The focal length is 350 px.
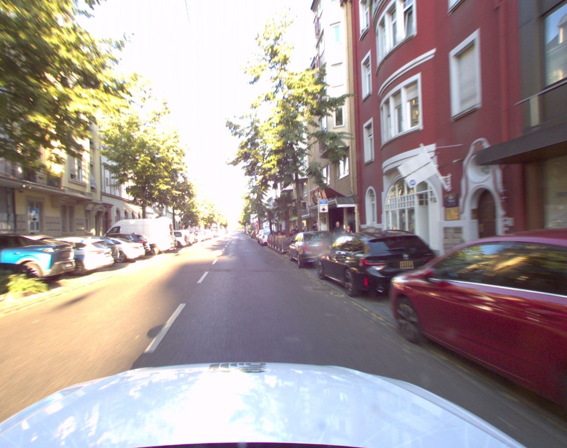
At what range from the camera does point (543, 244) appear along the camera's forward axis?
10.6 feet

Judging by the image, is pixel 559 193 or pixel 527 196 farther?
pixel 527 196

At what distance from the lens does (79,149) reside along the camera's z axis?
10892 mm

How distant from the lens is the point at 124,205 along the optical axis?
35.6 m

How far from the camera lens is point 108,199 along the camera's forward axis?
31.2 meters

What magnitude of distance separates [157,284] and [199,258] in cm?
1027

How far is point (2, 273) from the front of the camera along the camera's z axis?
8.88m

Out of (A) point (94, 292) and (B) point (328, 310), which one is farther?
(A) point (94, 292)

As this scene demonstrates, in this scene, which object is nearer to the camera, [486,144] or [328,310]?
[328,310]

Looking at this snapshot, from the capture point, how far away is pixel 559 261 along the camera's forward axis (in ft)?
10.1

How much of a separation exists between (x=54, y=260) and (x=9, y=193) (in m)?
10.4

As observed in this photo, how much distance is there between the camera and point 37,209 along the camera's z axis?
701 inches

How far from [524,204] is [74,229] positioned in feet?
85.3

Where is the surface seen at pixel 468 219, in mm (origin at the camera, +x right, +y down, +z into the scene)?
(5809, -134, 12341)

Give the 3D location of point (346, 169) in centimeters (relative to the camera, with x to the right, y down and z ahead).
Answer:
(405, -366, 2494)

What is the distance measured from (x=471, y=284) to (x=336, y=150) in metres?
16.1

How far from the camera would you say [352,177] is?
23.1 m

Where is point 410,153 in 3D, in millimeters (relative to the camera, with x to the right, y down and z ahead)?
(4892, -2782, 15037)

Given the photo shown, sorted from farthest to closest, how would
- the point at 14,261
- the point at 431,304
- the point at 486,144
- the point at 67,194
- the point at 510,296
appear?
the point at 67,194, the point at 486,144, the point at 14,261, the point at 431,304, the point at 510,296

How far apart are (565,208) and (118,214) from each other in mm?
34552

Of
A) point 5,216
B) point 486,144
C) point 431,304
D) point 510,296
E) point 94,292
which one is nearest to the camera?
point 510,296

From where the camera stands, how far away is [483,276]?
3.67m

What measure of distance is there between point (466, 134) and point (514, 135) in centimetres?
205
